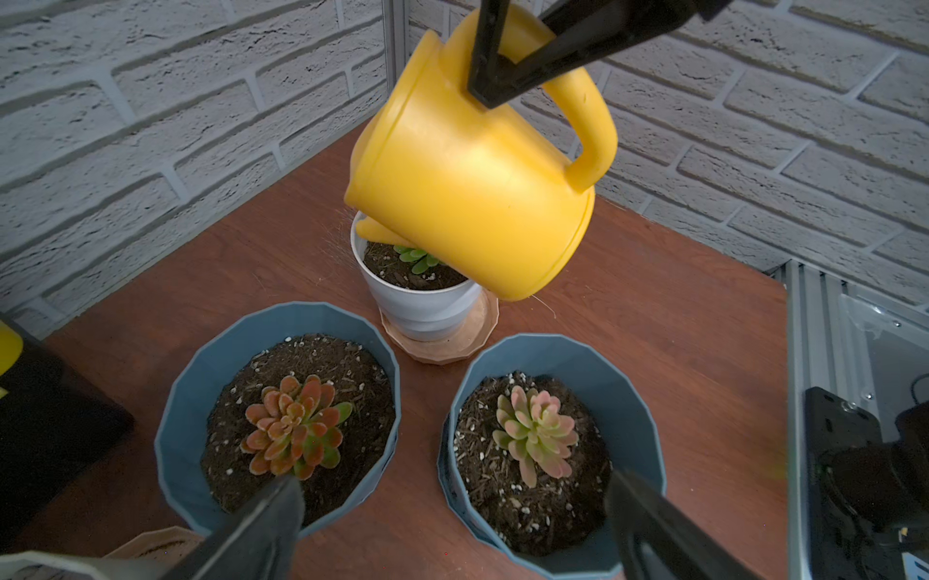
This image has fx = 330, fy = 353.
Q: Would the peach saucer located at (453, 346) remain out ahead of the end effector after it moves 0.6 metres forward? (Y/N)
A: N.
Q: How far does the TCP still need to travel forward to reach the level of the yellow watering can located at (472, 201)?
A: ~0.105 metres.
Q: 0.1 metres forward along the gripper axis — would that still leave it short of the small white pot located at (422, 305)? (Y/N)
A: Y.
